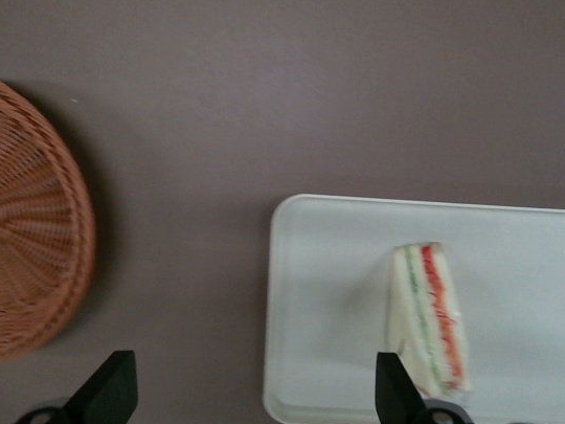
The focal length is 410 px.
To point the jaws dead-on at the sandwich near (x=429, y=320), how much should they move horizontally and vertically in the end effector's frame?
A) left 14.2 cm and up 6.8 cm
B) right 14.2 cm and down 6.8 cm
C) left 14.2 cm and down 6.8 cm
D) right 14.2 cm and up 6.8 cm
B

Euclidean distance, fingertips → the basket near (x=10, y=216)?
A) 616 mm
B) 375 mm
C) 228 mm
B

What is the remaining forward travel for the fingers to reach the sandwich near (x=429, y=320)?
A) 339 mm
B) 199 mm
B

